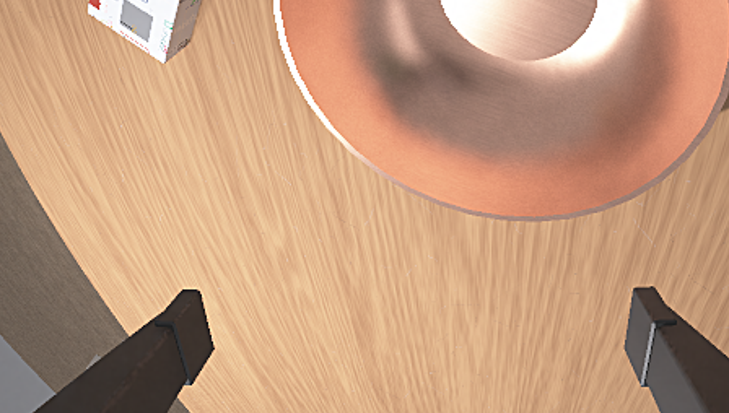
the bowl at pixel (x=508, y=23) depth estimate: 23.0 cm
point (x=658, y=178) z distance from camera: 18.9 cm
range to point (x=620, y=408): 39.4 cm
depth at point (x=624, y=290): 30.9 cm
